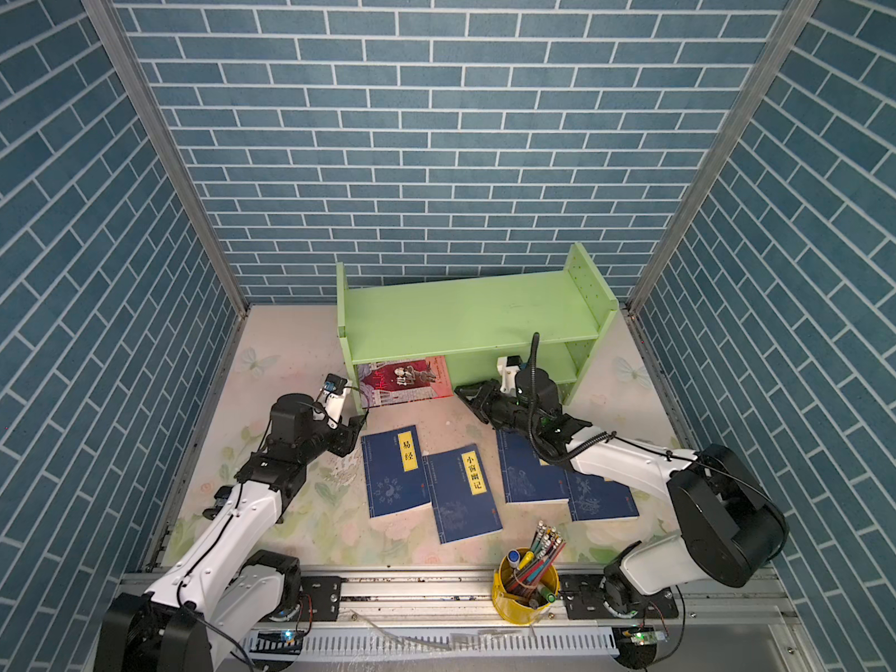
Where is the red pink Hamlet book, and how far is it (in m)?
(391, 382), 0.908 m
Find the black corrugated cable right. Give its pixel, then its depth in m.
(563, 456), 0.658 m
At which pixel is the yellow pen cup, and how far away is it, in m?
(525, 584), 0.689 m
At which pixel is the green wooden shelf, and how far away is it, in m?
(469, 321), 0.837 m
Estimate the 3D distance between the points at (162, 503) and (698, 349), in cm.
128.8
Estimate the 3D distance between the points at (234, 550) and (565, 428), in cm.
50.8
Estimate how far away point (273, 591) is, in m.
0.622
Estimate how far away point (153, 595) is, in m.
0.422
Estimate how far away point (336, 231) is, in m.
1.091
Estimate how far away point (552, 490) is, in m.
0.868
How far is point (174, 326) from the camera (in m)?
0.951
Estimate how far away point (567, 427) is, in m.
0.678
